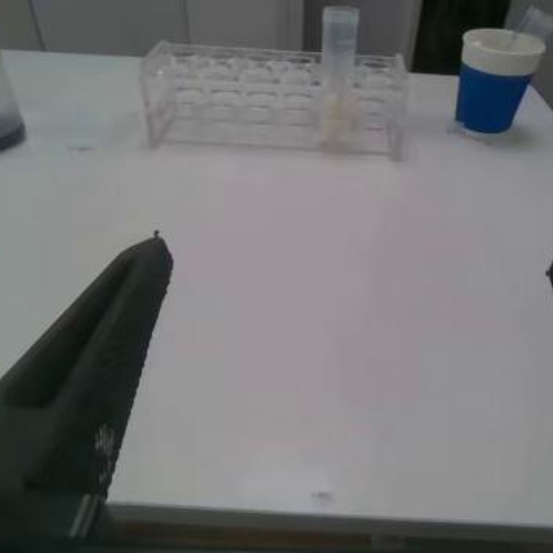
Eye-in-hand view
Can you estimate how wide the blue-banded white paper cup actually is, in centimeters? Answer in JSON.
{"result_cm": 6.3}
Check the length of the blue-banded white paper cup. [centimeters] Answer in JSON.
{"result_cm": 10.2}
